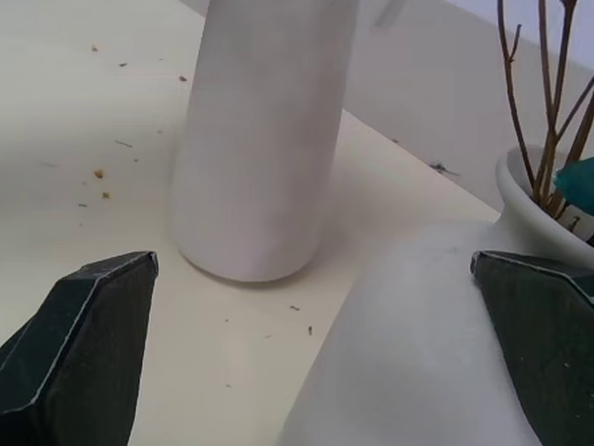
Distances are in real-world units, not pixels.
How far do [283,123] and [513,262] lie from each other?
14.1 centimetres

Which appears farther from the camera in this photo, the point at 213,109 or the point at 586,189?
the point at 213,109

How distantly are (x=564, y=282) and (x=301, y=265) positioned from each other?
0.654ft

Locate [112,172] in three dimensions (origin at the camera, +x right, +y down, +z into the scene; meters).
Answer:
(-0.111, -0.031, 0.312)

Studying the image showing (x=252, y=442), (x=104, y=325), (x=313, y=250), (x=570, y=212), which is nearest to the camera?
(x=104, y=325)

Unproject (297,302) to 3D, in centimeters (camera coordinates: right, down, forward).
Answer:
(0.0, 4.0, 26.3)

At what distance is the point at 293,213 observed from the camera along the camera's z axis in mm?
250

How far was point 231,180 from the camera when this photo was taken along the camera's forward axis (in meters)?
0.23

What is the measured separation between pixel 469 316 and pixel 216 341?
151mm

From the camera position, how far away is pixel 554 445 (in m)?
0.08

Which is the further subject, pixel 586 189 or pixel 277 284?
pixel 277 284

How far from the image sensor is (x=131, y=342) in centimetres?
8.4

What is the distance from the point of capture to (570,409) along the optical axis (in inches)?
3.01

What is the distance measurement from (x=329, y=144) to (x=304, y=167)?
1.7 centimetres

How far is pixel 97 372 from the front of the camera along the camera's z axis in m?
0.07

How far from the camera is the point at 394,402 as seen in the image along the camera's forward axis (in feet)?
0.35

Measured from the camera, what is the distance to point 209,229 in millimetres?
251
